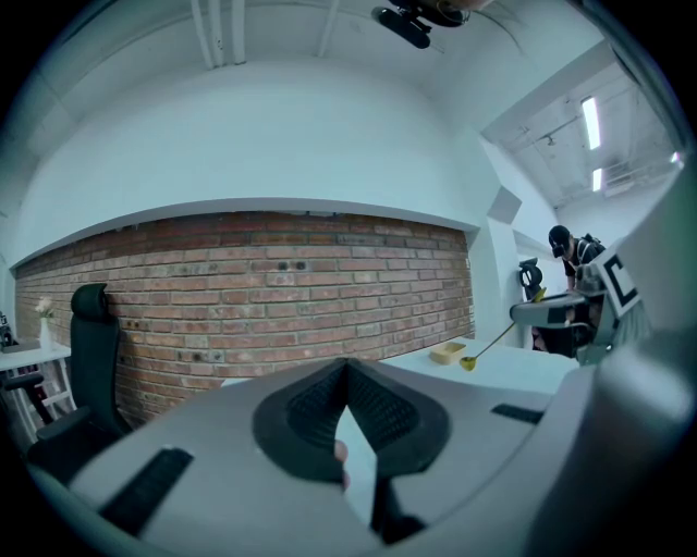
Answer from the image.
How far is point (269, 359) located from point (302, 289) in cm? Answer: 30.6 cm
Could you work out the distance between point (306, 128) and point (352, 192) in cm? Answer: 39.7 cm
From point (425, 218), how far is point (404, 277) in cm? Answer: 32.7 cm
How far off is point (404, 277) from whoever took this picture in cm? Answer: 78.4 cm
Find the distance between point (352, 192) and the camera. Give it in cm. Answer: 60.6 cm
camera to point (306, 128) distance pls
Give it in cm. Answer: 58.4 cm
